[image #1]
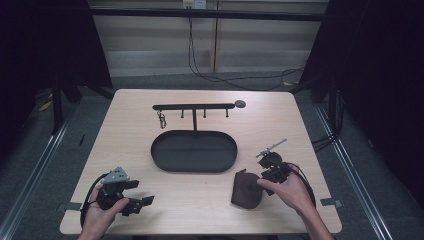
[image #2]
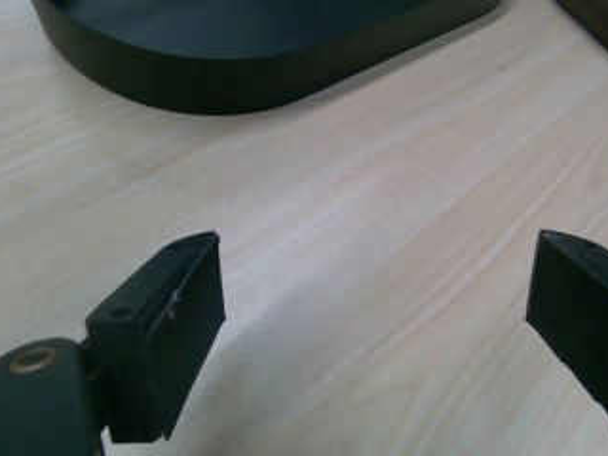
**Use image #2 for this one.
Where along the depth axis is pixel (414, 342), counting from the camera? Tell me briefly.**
Looks like 142mm.

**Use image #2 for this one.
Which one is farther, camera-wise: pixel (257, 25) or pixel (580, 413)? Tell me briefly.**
Pixel (257, 25), by depth.

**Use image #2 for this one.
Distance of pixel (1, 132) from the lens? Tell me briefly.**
Roughly 160mm.

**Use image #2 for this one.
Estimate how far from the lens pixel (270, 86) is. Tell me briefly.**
Depth: 171mm.

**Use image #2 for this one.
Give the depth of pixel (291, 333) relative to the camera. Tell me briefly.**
The camera is 139mm from pixel (291, 333).

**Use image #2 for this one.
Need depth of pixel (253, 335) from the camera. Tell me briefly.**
About 137mm.

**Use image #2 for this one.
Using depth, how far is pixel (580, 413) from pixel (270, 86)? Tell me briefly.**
Around 169mm, point to point.

